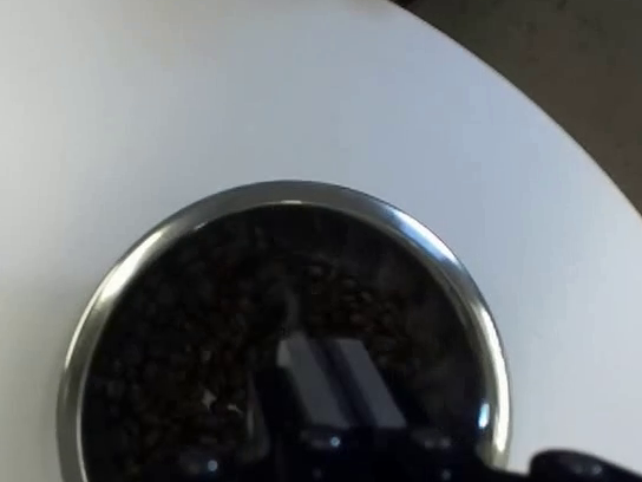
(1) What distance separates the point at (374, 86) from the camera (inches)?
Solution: Around 18.1 in.
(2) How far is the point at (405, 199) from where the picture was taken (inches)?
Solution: Around 18.3 in.
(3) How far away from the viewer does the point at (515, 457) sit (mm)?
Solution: Around 481 mm.
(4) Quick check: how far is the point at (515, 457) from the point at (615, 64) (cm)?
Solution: Around 113.0 cm.
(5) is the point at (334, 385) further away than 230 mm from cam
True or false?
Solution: False.
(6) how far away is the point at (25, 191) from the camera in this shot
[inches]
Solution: Around 15.8 in.
